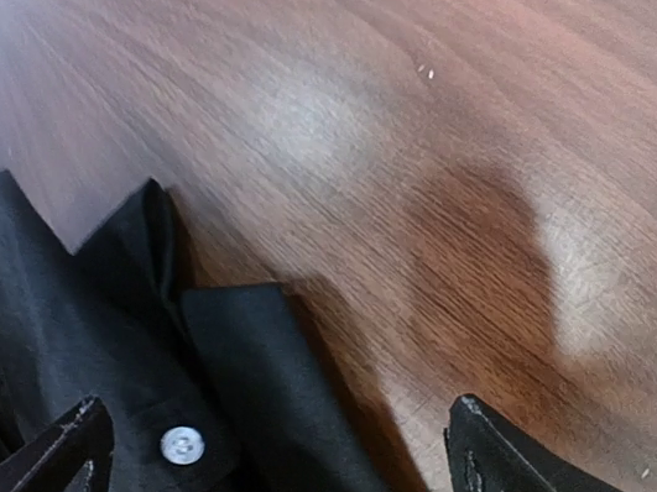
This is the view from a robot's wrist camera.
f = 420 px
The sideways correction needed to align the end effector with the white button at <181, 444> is 29 millimetres to the left.
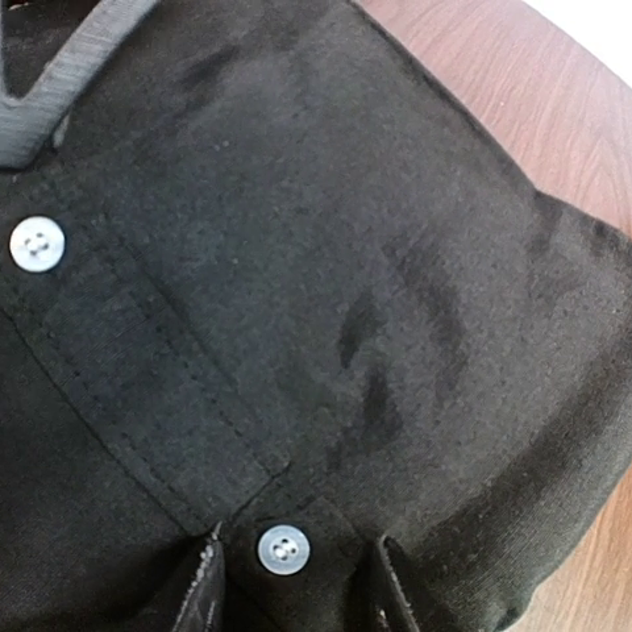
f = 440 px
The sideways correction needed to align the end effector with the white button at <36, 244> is 72 millimetres to the left.
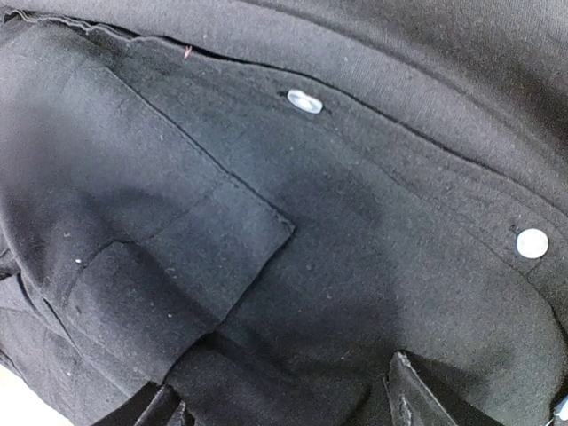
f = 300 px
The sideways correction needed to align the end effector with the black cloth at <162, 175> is 50 millimetres to the left.
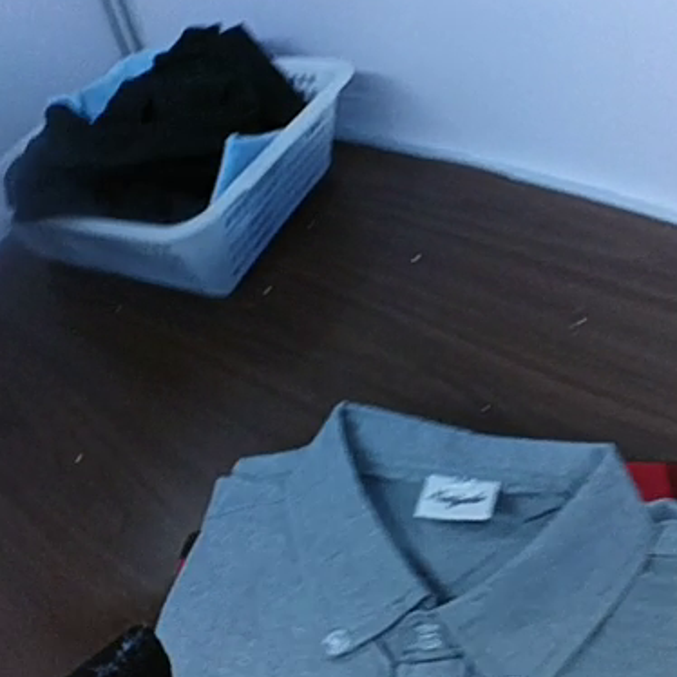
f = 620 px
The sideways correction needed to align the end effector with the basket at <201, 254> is 164 millimetres to the left.
